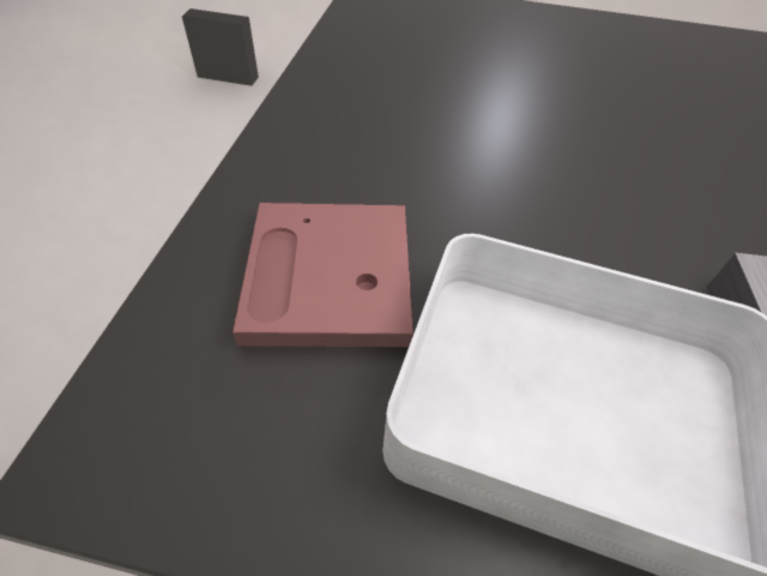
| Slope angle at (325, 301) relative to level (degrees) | 0 |
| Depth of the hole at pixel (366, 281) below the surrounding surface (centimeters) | 1 |
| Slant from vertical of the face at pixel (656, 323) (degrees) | 0 |
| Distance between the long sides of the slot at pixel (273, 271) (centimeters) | 3 |
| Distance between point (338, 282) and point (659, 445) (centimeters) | 25 |
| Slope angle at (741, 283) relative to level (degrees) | 89 |
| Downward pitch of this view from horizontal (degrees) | 51 |
